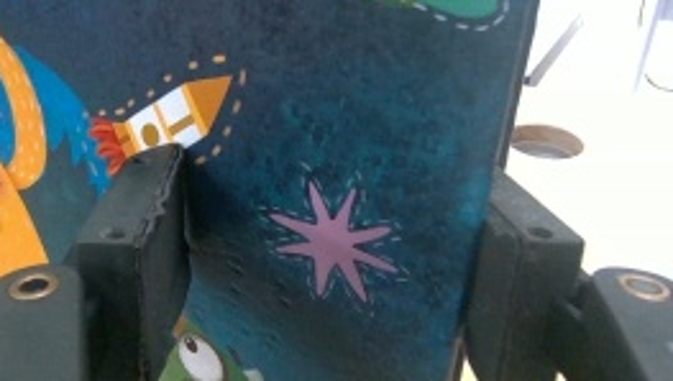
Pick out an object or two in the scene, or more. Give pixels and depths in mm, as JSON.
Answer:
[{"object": "book", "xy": [277, 80], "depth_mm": 80}]

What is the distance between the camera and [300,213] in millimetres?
87

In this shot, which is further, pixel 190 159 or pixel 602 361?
pixel 190 159

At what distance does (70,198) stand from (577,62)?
2.127 meters

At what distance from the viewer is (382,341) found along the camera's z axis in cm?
9.0

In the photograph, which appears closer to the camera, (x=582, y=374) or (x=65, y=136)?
(x=582, y=374)

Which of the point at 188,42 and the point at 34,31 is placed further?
the point at 34,31

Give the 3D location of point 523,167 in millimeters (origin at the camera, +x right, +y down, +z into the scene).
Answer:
(120, -16, 386)

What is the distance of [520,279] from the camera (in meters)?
0.076

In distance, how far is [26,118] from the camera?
0.121m

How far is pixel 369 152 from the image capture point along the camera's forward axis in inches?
3.13

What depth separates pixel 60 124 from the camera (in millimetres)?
112

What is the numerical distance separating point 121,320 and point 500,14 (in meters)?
0.060

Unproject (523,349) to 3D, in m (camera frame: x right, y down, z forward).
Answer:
(0.024, 0.021, 0.079)

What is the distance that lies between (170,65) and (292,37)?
23 mm

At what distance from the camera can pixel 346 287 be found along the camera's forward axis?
0.292 feet

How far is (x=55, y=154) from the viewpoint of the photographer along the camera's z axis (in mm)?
118

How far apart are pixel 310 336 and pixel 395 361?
0.014m
